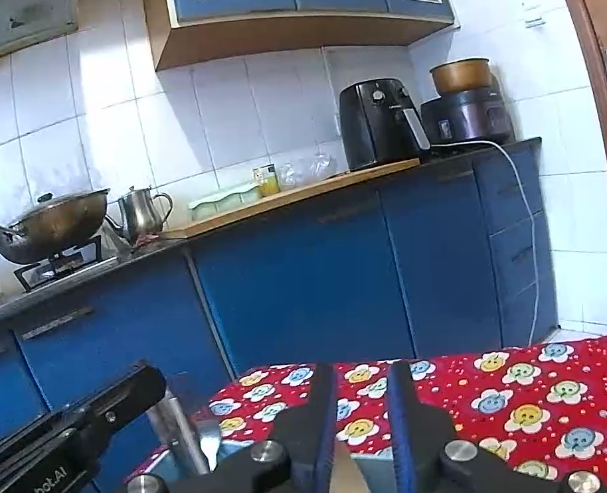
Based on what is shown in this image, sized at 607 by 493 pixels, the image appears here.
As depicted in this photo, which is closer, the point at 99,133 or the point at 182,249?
the point at 182,249

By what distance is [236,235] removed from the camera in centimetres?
79.3

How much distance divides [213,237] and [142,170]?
1.854 feet

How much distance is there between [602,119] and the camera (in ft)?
3.365

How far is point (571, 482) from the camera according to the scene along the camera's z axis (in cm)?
5.5

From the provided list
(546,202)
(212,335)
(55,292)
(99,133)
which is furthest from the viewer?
(546,202)

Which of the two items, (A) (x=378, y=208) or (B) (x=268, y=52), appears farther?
(B) (x=268, y=52)

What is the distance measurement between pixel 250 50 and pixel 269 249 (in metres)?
0.824

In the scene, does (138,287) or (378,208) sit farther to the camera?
(378,208)

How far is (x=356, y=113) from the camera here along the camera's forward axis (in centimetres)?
123.2

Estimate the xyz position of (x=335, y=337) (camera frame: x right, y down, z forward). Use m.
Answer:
(0.070, 0.206, 0.906)

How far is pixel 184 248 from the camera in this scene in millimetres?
748

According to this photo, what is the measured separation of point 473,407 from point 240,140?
1.164m

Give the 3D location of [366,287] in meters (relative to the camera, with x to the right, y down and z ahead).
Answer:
(0.148, 0.096, 0.945)

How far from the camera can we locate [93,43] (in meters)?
1.077

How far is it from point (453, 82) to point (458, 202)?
50.1cm

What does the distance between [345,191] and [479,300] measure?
0.580 metres

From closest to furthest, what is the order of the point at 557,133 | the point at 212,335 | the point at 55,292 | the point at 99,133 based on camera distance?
the point at 55,292 < the point at 212,335 < the point at 99,133 < the point at 557,133

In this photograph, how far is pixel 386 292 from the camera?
976 mm

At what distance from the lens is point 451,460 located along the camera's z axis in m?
0.069

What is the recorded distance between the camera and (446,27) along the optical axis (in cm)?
143.4

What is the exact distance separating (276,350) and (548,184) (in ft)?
3.763

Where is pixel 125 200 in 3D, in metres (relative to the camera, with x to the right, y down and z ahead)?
(-0.506, -0.135, 1.077)
